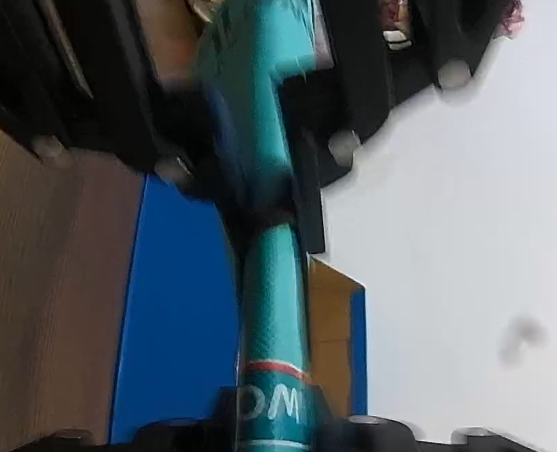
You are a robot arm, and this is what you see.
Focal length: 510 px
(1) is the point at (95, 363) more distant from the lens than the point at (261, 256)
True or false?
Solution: True.
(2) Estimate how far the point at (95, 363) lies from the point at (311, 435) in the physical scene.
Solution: A string stretched from the point at (311, 435) to the point at (95, 363) would measure 32.9 centimeters.
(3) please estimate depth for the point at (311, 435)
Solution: Seen from the camera, the point at (311, 435) lies at a depth of 10.0 centimeters.
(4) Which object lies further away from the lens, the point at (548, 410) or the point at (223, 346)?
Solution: Of the point at (548, 410) and the point at (223, 346), the camera is farther from the point at (548, 410).
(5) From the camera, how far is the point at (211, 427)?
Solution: From where the picture was taken, the point at (211, 427) is about 9.9 centimeters away.
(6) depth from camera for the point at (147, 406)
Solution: The range from the camera to the point at (147, 406) is 42.8 centimeters.
